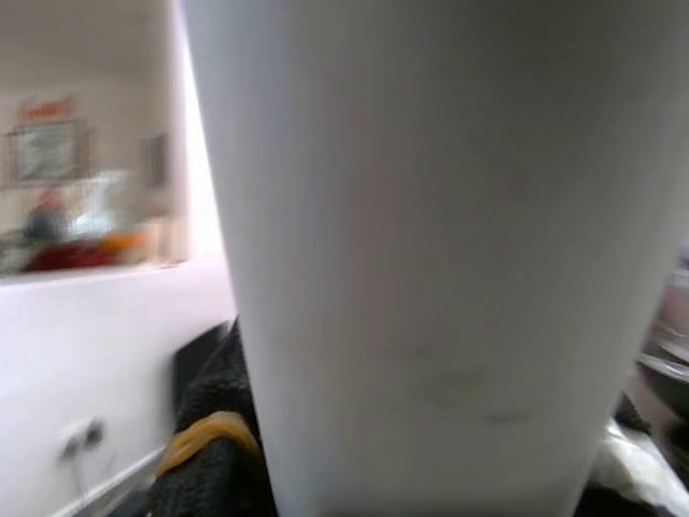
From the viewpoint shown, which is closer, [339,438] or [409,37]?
[409,37]

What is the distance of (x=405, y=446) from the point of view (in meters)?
0.057

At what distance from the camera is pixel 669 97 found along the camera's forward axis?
0.041 meters

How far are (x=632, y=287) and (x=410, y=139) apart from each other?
0.107 ft

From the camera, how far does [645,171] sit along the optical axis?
0.043 m

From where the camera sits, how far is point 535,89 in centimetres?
3.9

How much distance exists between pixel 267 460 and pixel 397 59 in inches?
2.28

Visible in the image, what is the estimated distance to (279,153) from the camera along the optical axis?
4.6 centimetres

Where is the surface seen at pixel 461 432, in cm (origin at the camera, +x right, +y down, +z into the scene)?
(1.5, 2.3, 5.6)

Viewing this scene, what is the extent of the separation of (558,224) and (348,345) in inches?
1.07

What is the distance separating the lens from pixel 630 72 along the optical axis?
0.130 ft

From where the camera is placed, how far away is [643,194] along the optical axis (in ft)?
0.146

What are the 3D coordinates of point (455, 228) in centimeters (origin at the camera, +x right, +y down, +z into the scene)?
(1.1, -0.3, 4.4)

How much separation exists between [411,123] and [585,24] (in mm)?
17

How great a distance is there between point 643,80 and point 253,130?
0.128ft

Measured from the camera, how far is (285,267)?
51 mm

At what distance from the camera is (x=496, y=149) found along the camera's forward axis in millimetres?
41

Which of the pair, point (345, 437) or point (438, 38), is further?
point (345, 437)

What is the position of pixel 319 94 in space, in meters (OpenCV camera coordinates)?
(-0.003, -0.016, 0.042)

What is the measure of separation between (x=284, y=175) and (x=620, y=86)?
0.112 feet
